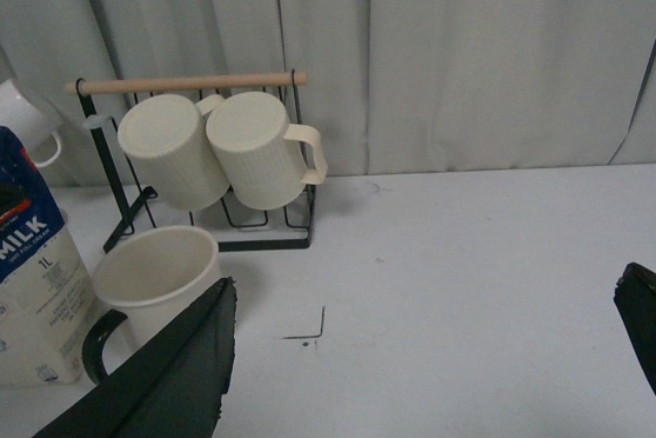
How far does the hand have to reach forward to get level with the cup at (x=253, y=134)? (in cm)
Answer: about 30.6 centimeters
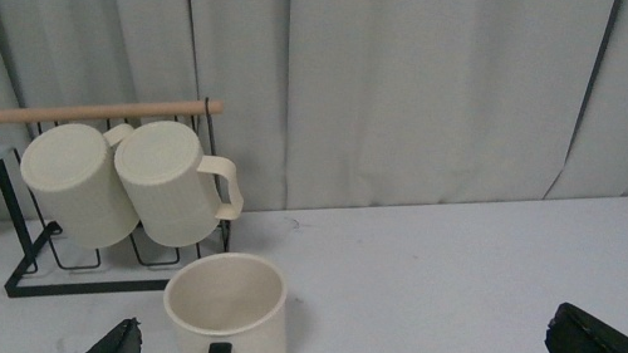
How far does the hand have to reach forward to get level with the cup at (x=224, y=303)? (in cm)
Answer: about 27.3 centimeters
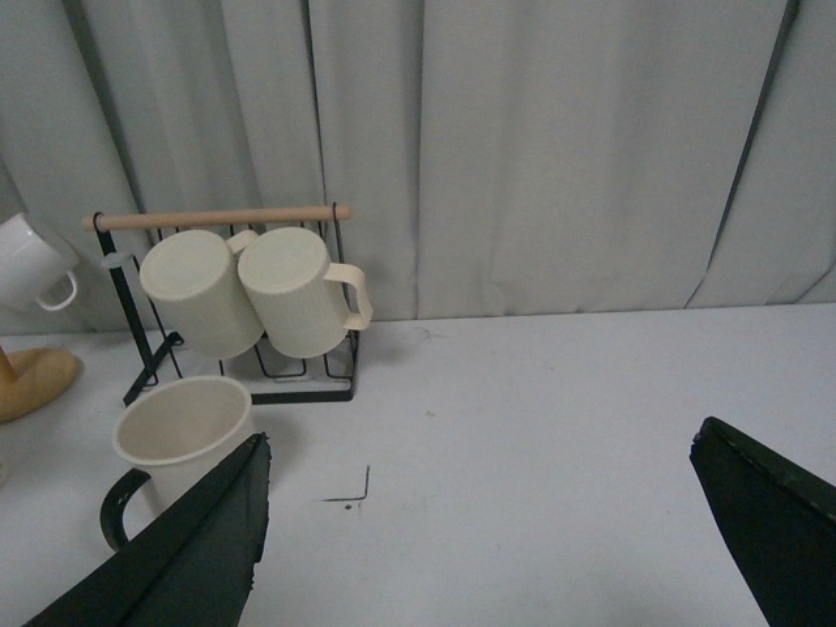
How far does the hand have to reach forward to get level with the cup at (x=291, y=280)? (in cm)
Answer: about 30.1 centimeters
